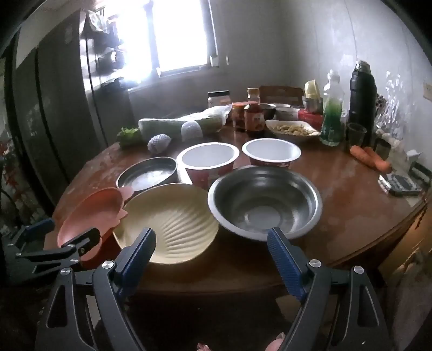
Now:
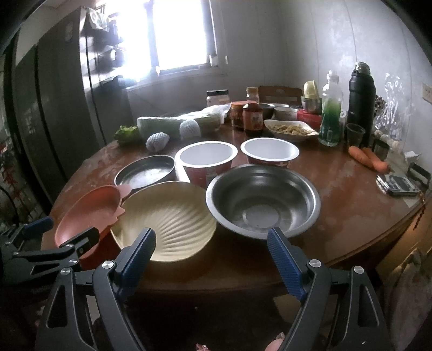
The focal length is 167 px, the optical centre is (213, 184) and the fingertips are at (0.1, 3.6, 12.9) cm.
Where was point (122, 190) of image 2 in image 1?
[125, 192]
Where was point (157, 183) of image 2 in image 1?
[159, 185]
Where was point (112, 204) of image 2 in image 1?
[115, 206]
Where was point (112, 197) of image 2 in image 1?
[114, 199]
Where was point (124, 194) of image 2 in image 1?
[126, 197]
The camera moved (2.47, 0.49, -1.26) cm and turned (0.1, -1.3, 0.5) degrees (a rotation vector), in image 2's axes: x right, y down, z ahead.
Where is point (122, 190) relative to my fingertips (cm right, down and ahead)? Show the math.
In image 1: (125, 192)
Lens distortion: too large to triangulate
Depth ≈ 25.5 cm
Right of the camera ≈ -15.4 cm
Down from the camera ≈ 1.0 cm
Offset = (right, down, depth) − fingertips = (-15.4, 1.0, 25.5) − (0.1, 3.6, 12.9) = (-15.5, -2.6, 12.6) cm
Between the fingers? no
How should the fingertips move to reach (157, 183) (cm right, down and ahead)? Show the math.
In image 1: (159, 185)
Lens distortion: small
Without the rotation = (159, 185) rotated by (-0.1, 1.3, -0.5) degrees = (163, 186)
Disparity in x = 163 − 157 = 6 px, too small to triangulate
Depth ≈ 28.2 cm
Right of the camera ≈ -9.8 cm
Down from the camera ≈ -0.1 cm
Offset = (right, down, depth) − fingertips = (-9.8, -0.1, 28.2) − (0.1, 3.6, 12.9) = (-9.9, -3.7, 15.3) cm
Between the fingers? no
